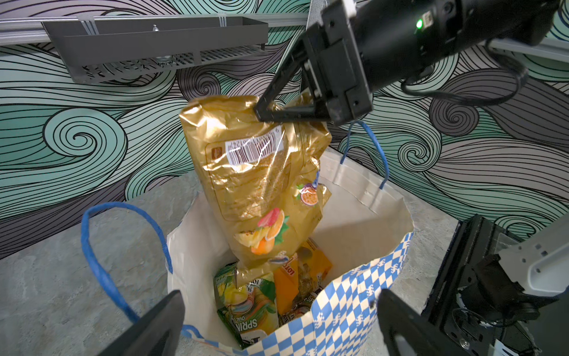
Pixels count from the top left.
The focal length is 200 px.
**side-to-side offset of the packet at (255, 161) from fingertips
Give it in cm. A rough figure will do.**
left by 2

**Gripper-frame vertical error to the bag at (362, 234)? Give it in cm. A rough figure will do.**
down by 14

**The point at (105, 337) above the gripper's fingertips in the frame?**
no

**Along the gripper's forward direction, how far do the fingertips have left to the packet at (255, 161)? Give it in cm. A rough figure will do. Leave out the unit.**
12

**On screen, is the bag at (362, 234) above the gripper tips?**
yes

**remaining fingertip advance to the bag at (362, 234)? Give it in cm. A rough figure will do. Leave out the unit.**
21

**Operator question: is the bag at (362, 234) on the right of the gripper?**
yes

